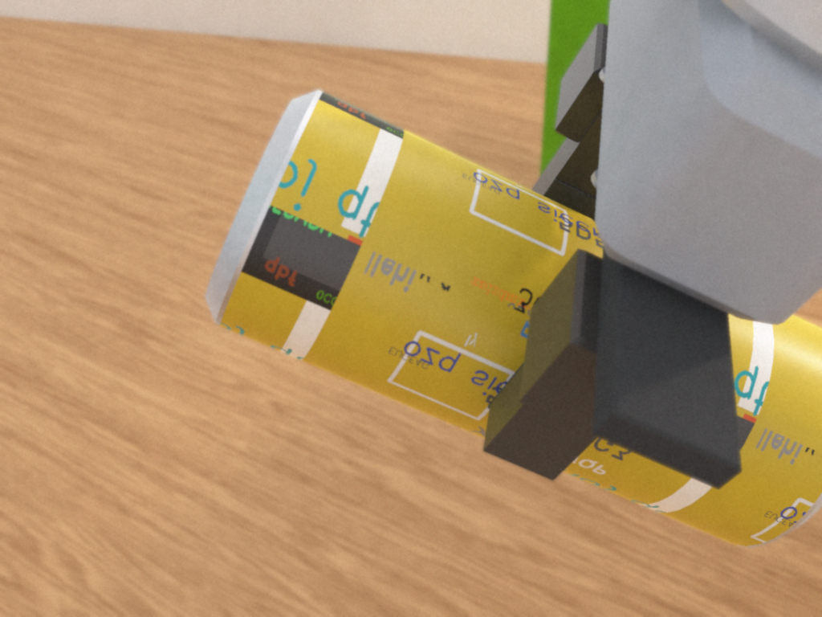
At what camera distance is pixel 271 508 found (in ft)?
4.98

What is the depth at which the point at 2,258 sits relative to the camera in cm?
216.9

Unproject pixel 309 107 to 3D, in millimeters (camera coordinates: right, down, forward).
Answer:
(-19, -38, 178)

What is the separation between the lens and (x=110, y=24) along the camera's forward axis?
138.22 inches

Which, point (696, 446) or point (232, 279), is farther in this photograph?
point (232, 279)

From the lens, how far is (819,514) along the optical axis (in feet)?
4.84

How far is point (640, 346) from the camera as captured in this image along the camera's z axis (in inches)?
5.13

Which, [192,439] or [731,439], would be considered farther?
[192,439]

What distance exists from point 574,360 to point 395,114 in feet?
8.88

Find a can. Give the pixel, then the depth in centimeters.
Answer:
(453, 297), 17.5 centimeters

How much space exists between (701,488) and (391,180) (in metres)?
0.09

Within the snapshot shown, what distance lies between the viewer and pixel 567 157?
0.680ft

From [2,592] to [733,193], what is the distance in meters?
1.50

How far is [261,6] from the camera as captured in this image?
3280 millimetres

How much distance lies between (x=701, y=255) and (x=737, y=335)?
0.06 m

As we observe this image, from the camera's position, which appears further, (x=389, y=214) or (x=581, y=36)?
(x=581, y=36)

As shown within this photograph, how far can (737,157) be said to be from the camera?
0.12 metres

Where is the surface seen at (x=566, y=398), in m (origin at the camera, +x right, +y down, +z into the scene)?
(0.024, 0.014, 0.144)
